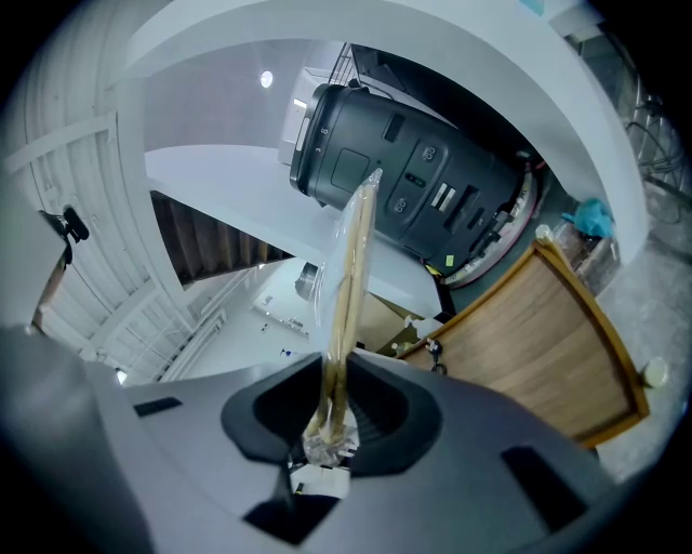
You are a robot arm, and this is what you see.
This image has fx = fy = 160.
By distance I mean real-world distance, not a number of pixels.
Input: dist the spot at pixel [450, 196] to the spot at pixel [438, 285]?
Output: Around 51.5 cm, point to point.
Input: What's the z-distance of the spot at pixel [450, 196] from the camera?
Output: I'd say 52.9 cm.
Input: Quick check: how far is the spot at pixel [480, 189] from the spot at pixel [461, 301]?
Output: About 54.4 cm apart.
